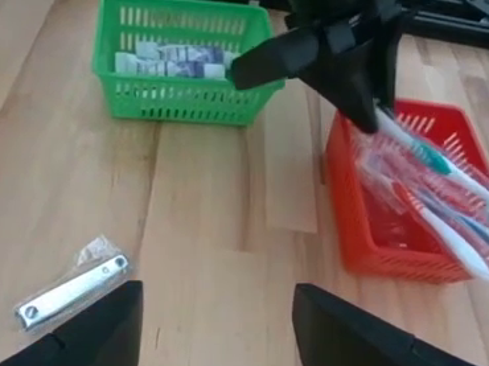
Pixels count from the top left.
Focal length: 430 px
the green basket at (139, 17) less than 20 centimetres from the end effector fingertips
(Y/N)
N.
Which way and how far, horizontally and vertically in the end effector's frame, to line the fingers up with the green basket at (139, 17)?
5.6 centimetres to the left; 9.6 centimetres up.
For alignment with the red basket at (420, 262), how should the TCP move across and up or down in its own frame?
14.1 centimetres to the right; 6.5 centimetres down.
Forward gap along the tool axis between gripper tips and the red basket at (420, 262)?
15.6 centimetres.
